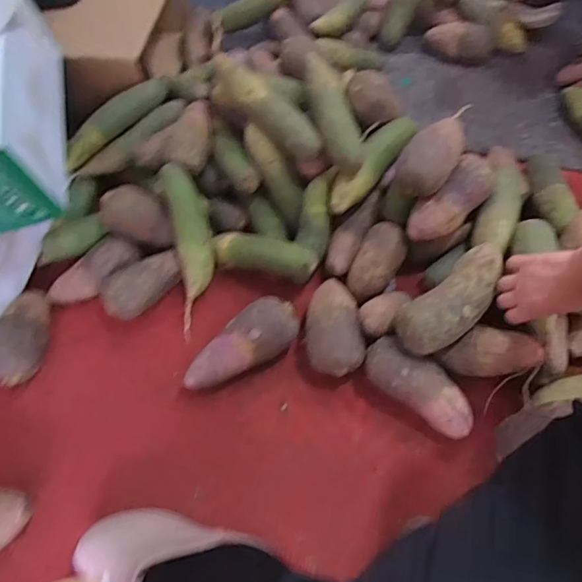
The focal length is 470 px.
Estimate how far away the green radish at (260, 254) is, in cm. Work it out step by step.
Opposite edges: (213, 245), (316, 266)
Physical size ≈ 16.5 cm
Apparent size = √((316 − 213)² + (266 − 245)²) = 105 px
Depth = focal length × physical size / apparent size = 470 × 16.5 / 105 = 73.9 cm
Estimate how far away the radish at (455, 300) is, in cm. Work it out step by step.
Opposite edges: (400, 344), (503, 256)
Physical size ≈ 18.3 cm
Apparent size = √((503 − 400)² + (344 − 256)²) = 135 px
Depth = focal length × physical size / apparent size = 470 × 18.3 / 135 = 63.7 cm
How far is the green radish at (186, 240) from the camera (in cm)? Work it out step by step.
Opposite edges: (162, 167), (189, 337)
Physical size ≈ 27.2 cm
Apparent size = √((189 − 162)² + (337 − 167)²) = 172 px
Depth = focal length × physical size / apparent size = 470 × 27.2 / 172 = 74.3 cm
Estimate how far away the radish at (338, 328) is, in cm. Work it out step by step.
Opposite edges: (323, 282), (343, 376)
Physical size ≈ 13.7 cm
Apparent size = √((343 − 323)² + (376 − 282)²) = 96 px
Depth = focal length × physical size / apparent size = 470 × 13.7 / 96 = 67.1 cm
